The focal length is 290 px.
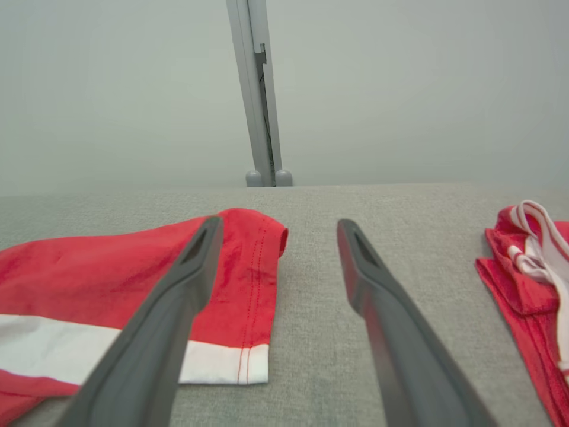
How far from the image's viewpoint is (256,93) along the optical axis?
1.878 feet

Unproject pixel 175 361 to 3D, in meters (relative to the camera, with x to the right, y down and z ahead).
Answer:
(-0.025, 0.034, 0.066)

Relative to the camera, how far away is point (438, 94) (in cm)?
52.4

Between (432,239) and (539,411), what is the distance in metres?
0.139

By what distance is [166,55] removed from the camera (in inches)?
21.47

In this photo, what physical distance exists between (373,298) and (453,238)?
0.739 ft

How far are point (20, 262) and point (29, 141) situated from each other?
0.676 m

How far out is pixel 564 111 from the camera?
1.663 ft

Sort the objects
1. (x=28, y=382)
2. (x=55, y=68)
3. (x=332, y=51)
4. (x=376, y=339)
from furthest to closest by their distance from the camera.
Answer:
(x=55, y=68) > (x=332, y=51) > (x=28, y=382) > (x=376, y=339)

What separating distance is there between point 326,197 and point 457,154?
39.6 cm

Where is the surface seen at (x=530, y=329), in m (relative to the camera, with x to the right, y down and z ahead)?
(0.153, 0.072, 0.176)

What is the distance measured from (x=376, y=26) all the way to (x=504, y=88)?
255 millimetres

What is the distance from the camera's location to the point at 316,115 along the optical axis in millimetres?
577

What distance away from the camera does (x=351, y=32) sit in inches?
19.09

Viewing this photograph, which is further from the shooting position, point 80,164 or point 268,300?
point 80,164

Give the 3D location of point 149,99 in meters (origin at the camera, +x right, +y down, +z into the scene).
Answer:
(-0.284, -0.239, 0.602)

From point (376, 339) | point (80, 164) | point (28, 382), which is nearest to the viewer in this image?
point (376, 339)

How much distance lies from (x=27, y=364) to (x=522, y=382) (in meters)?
0.287

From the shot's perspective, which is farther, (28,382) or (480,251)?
(480,251)

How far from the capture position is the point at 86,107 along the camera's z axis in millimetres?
630

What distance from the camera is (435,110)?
21.27 inches

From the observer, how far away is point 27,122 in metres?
0.672
